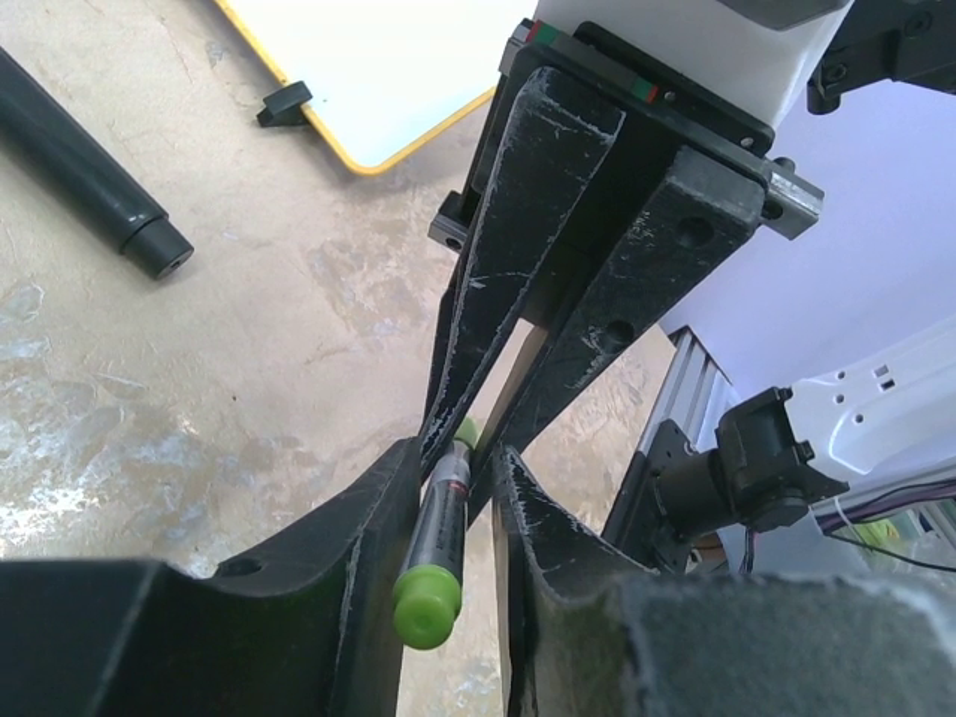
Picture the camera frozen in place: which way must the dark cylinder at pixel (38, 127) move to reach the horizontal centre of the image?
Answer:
right
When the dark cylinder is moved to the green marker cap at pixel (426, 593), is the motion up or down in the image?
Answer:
down
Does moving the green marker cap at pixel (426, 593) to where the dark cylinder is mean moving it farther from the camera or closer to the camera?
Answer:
farther
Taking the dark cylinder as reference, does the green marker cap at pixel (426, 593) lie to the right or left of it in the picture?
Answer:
right
